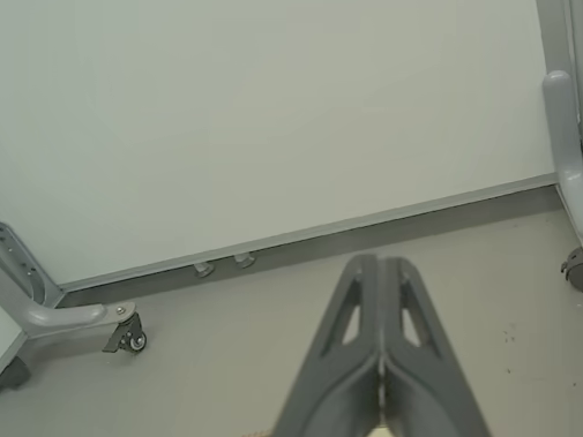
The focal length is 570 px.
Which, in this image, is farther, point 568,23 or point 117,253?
point 117,253

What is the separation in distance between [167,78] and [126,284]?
1.518 feet

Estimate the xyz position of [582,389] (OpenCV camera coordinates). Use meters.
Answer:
(0.323, 0.191, 0.594)

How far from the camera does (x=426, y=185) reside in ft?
2.882

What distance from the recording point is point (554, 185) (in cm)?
90.4

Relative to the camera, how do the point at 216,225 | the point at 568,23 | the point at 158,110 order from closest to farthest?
the point at 568,23, the point at 158,110, the point at 216,225

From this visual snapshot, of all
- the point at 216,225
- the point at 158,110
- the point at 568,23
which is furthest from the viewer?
the point at 216,225

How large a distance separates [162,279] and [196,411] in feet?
1.199

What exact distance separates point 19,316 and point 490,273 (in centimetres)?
78.2

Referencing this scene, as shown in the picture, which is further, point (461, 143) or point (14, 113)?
point (14, 113)

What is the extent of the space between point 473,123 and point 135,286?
2.355 ft

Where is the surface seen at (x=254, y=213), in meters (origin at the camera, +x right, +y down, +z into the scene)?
(-0.060, -0.007, 0.969)

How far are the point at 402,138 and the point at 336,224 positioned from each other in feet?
0.624

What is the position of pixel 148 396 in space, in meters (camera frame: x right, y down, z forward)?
(-0.216, 0.273, 0.891)

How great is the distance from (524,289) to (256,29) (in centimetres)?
51.8

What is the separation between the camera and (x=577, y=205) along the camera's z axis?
74.4cm

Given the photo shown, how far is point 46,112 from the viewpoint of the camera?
0.932 m

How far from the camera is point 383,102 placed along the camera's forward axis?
0.818 meters

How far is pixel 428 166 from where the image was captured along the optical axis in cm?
86.0

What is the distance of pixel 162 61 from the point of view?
0.849m

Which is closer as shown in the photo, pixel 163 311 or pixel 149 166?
pixel 149 166

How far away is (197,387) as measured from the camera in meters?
0.862

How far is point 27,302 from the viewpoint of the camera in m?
1.017
